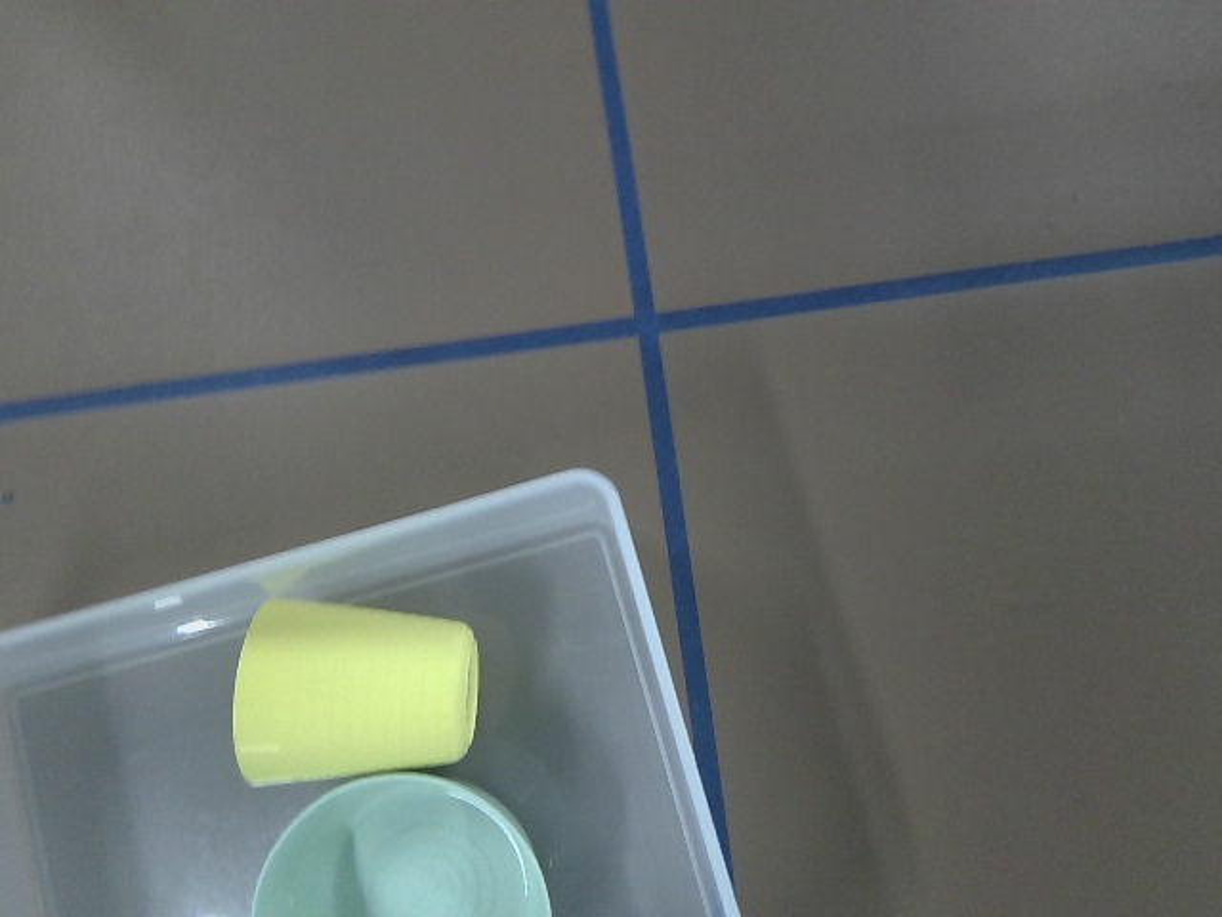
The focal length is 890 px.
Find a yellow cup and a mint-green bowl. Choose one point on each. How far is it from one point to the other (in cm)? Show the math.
Yellow cup: pixel (346, 688), depth ~ 34.3 cm
Mint-green bowl: pixel (396, 845), depth ~ 39.0 cm
Offset in the image plane ~ 8.1 cm
Depth offset = 39.0 - 34.3 = 4.7 cm
Straight-line distance = sqrt(offset in the image plane**2 + depth offset**2) = sqrt(8.1**2 + 4.7**2) = 9.4 cm
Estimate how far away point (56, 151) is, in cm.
44.8
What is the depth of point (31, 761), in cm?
41.0
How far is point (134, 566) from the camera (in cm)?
41.8
